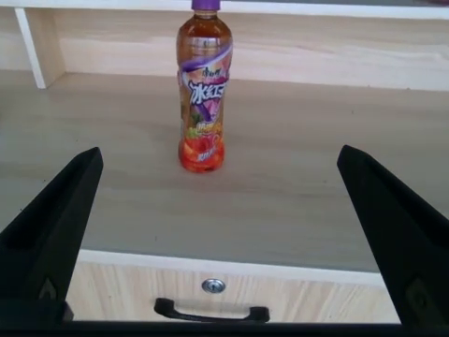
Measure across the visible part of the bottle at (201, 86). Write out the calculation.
Physical size ≈ 5.2 cm
Edge pixels: (179, 86), (225, 86)
Apparent size = 225 - 179 = 46 px
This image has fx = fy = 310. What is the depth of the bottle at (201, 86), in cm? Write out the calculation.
Distance = focal length × physical size / apparent size = 310 × 5.2 / 46 = 35.0 cm
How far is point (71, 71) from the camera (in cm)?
70.5
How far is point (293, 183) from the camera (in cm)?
39.4
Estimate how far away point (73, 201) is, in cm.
9.5
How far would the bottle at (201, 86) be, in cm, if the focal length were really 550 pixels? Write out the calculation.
Distance = focal length × physical size / apparent size = 550 × 5.2 / 46 = 62.2 cm
